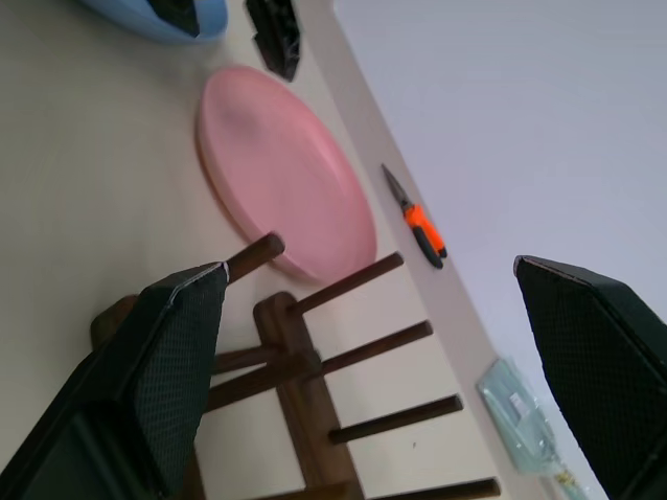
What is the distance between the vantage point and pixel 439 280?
549mm

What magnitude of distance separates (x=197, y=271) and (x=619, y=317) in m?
0.080

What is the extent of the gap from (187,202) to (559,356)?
0.680ft

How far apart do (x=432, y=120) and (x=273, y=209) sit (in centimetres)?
43.9

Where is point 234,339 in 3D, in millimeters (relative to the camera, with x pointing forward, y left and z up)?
(227, 54, -49)

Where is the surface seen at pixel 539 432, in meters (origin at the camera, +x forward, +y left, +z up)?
(0.515, -0.258, -0.228)

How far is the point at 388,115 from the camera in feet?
2.260

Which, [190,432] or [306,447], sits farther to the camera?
[306,447]

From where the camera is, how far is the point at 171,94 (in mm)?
267

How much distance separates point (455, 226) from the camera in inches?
25.07

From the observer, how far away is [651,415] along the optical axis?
0.062m

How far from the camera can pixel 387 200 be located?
0.527 m

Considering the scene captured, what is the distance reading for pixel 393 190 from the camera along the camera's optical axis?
21.98 inches

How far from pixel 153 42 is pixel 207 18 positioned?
0.066 meters

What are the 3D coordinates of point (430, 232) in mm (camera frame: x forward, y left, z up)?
(566, -132, 23)

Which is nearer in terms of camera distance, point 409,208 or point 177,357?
point 177,357

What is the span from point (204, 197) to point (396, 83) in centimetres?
52.5

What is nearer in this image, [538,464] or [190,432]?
[190,432]

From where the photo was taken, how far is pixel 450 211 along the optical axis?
0.640m

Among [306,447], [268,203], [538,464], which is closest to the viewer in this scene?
[306,447]

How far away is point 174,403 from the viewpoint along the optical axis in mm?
69

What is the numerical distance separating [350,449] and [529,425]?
35.5 cm

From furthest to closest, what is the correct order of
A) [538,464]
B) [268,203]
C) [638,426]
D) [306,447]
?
1. [538,464]
2. [268,203]
3. [306,447]
4. [638,426]
